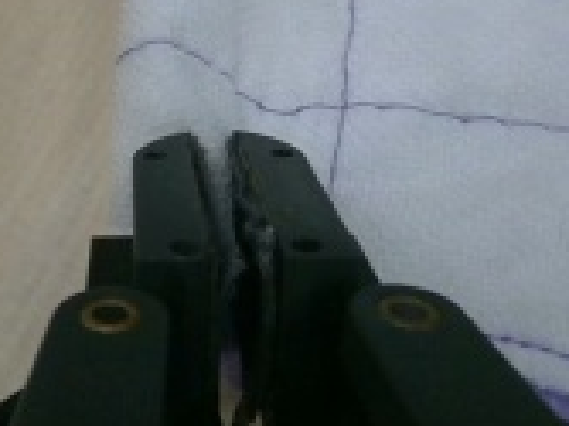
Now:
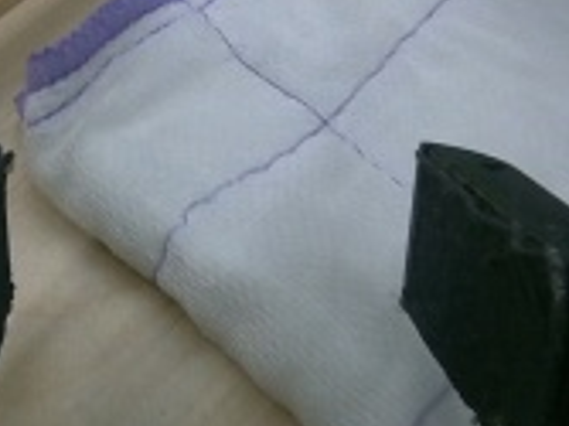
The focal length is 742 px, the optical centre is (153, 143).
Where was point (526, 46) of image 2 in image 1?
out of view
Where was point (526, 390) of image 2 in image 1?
on the gripper
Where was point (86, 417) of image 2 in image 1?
out of view
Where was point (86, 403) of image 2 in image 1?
out of view
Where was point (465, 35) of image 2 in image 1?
out of view
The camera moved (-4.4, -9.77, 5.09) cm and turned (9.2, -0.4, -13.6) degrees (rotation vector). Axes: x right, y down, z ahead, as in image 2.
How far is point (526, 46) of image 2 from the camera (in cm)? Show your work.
In image 1: out of view, so can't triangulate
Depth by eye ~ 16.0 cm
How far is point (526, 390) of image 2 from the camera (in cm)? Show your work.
In image 1: it moves with the camera, so can't triangulate
Depth by eye ~ 7.1 cm
